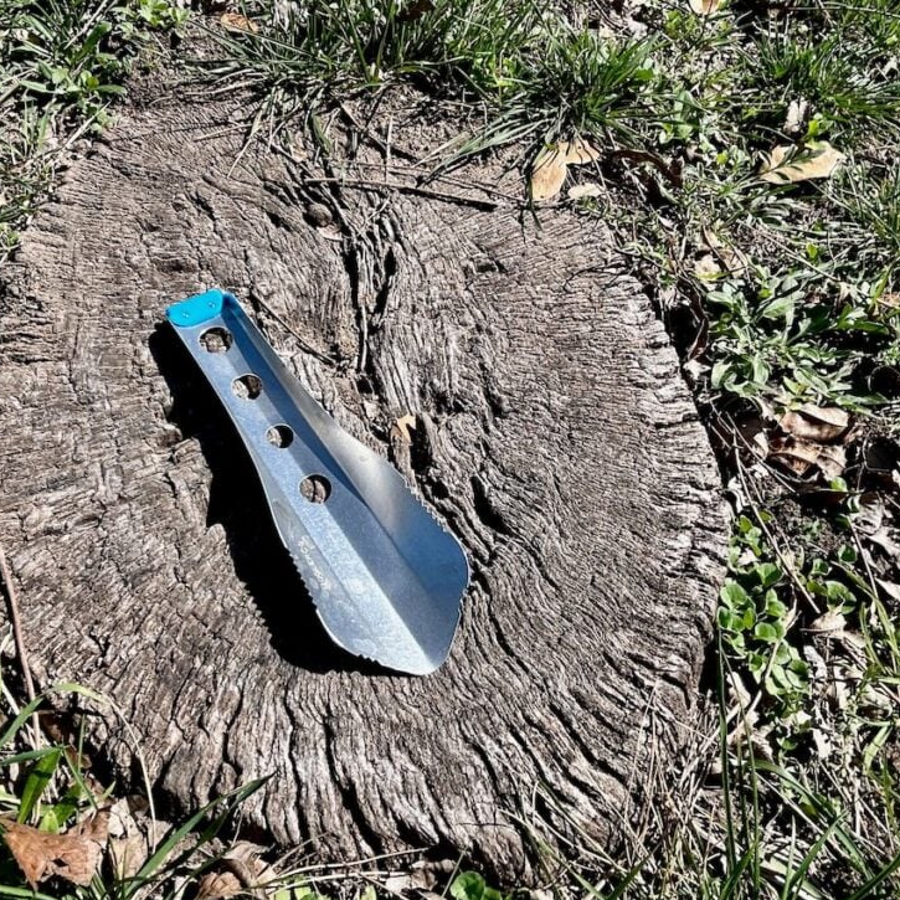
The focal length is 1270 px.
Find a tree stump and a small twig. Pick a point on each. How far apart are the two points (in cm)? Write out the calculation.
Tree stump: pixel (478, 454), depth ≈ 53.3 cm
Small twig: pixel (18, 633), depth ≈ 49.6 cm
Offset in the image plane ≈ 19.6 cm
Depth offset = 53.3 − 49.6 = 3.7 cm
Distance = √(offset in the image plane² + depth offset²) = √(19.6² + 3.7²) = 19.9 cm
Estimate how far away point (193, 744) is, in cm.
47.7
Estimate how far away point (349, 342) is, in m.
0.569
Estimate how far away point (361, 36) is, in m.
0.680
